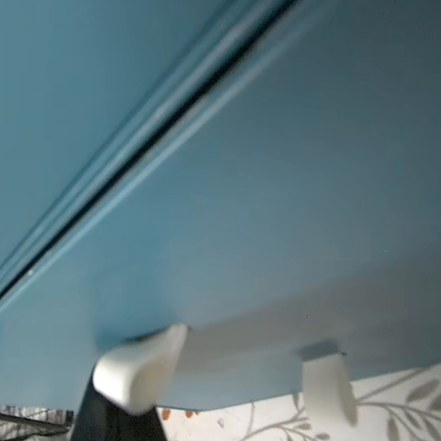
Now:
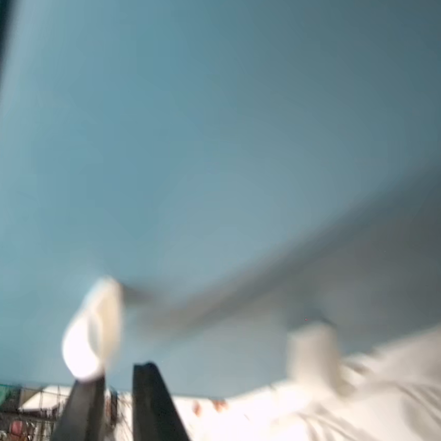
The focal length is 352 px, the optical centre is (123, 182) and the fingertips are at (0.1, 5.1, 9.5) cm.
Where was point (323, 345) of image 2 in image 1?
[337, 372]
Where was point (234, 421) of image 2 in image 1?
[206, 429]
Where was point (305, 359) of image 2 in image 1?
[313, 377]
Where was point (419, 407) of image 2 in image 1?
[399, 425]
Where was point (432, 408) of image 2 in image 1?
[411, 427]
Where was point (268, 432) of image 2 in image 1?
out of view
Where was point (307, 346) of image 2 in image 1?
[318, 372]
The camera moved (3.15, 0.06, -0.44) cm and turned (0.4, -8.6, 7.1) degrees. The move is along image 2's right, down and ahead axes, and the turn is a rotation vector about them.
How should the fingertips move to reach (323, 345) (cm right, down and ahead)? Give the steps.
In image 1: (337, 372)
Lens distortion: small
With the camera's turn undone = (337, 372) rotated by (-0.4, 8.6, -7.1) degrees = (444, 363)
Disparity in x = 444 - 323 = 121 px
Pixels from centre = 444 - 123 = 321 px
Depth = (focal length × move right - pixels from centre × move ahead) / disparity = (352 × 3.15 - 321 × (-0.44)) / 121 = (1108.8 - (-141.24)) / 121 = 1250.04 / 121 = 10.3 cm
Right of the camera ≈ 5.9 cm
Down from the camera ≈ 4.5 cm
From the fingertips = (right, down, depth) - fingertips = (5.9, 4.5, 10.3) - (0.1, 5.1, 9.5) = (5.8, -0.6, 0.8) cm
Between the fingers? no
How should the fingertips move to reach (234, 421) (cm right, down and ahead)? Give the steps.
In image 1: (206, 429)
Lens distortion: small
With the camera's turn undone = (206, 429) rotated by (-0.4, 8.6, -7.1) degrees = (297, 430)
Disparity in x = 297 - 234 = 63 px
Pixels from centre = 297 - 123 = 174 px
Depth = (focal length × move right - pixels from centre × move ahead) / disparity = (352 × 3.15 - 174 × (-0.44)) / 63 = (1108.8 - (-76.56)) / 63 = 1185.36 / 63 = 18.8 cm
Right of the camera ≈ 6.0 cm
Down from the camera ≈ 11.9 cm
From the fingertips = (right, down, depth) - fingertips = (6.0, 11.9, 18.8) - (0.1, 5.1, 9.5) = (5.9, 6.8, 9.3) cm
Between the fingers? no
